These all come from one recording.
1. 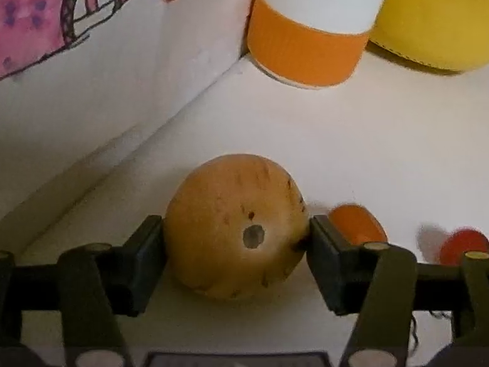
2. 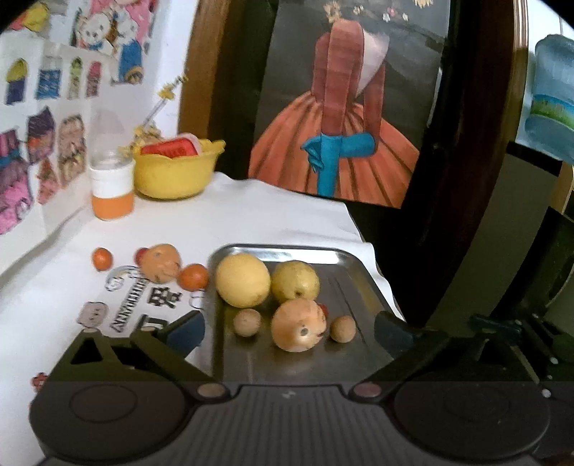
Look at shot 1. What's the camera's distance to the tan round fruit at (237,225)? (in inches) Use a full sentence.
As far as I can tell, the tan round fruit at (237,225) is 5.4 inches from the camera.
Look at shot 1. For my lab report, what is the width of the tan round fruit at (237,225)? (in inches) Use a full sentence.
The tan round fruit at (237,225) has a width of 1.9 inches.
